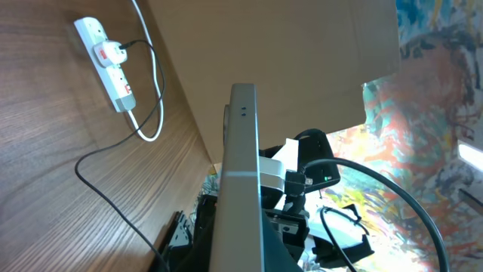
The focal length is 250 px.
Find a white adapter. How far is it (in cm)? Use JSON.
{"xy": [106, 54], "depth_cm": 49.3}
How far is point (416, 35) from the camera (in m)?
2.181
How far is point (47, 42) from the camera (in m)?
0.425
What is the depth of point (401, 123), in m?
2.430
